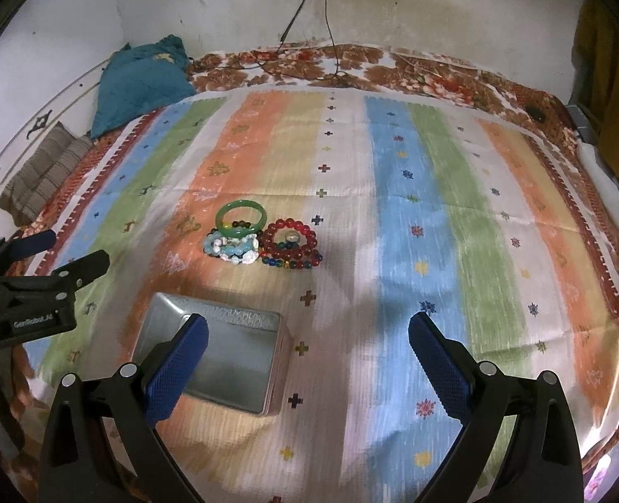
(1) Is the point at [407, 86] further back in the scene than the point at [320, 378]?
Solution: yes
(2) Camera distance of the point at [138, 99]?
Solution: 570 millimetres
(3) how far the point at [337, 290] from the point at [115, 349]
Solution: 301 millimetres
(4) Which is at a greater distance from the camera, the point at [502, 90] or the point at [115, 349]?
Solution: the point at [502, 90]
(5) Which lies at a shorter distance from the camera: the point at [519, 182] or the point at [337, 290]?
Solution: the point at [337, 290]
